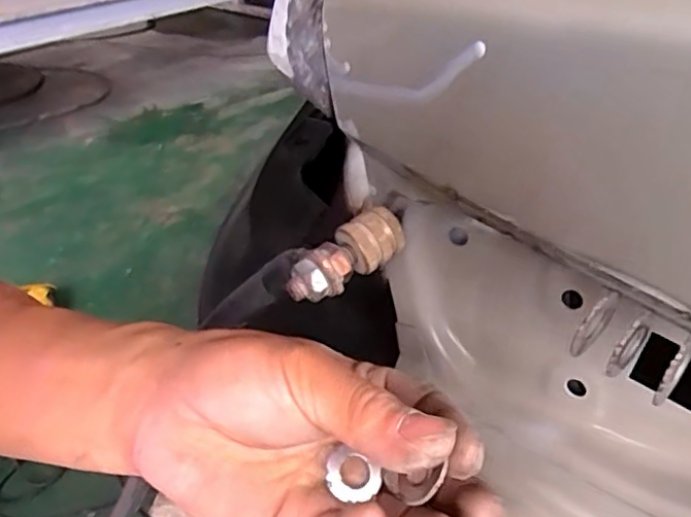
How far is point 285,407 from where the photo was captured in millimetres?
215

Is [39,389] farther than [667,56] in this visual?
Yes

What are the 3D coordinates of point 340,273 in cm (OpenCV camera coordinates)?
(-0.2, 0.6, 25.1)

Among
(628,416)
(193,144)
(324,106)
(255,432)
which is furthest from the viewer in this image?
(193,144)

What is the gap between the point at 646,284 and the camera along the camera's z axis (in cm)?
17.6

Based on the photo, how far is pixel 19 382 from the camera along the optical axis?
10.54 inches

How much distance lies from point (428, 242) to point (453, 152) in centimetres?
7.3

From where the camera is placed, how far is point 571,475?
24.9cm

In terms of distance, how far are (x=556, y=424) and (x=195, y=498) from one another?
0.153 metres

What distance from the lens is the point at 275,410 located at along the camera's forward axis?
0.215 m

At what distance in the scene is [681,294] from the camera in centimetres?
16.8

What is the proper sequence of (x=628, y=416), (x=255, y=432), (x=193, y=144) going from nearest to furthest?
(x=255, y=432), (x=628, y=416), (x=193, y=144)

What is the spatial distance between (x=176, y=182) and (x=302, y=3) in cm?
230.5

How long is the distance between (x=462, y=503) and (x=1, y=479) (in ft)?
4.675

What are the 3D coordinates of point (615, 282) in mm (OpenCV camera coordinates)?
(82, 7, 185)

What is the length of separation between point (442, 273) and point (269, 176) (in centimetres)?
22.5

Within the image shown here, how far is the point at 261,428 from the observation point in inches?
8.51

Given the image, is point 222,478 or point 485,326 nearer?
point 222,478

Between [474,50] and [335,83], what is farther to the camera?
[335,83]

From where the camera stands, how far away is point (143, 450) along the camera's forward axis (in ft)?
0.757

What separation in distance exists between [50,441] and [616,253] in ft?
0.759

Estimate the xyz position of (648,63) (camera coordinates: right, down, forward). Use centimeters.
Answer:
(7.1, -4.6, 14.3)

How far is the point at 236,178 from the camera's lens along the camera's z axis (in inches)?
94.19
